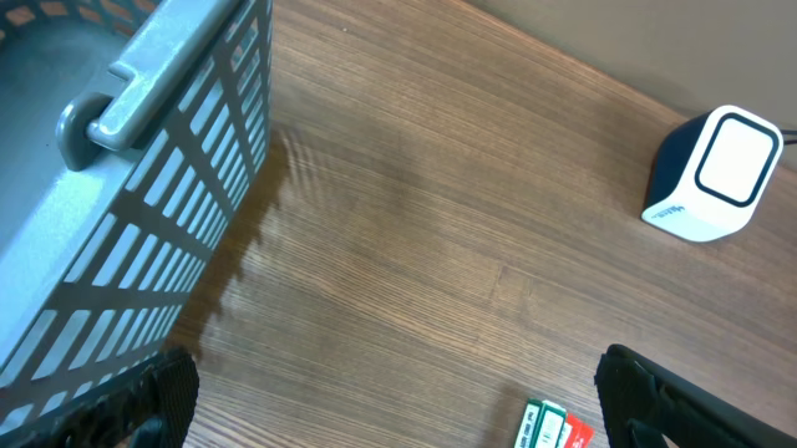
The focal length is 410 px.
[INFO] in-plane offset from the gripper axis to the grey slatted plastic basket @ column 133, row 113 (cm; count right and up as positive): [-7.5, 5.0]
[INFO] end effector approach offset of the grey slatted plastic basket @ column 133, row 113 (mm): 47
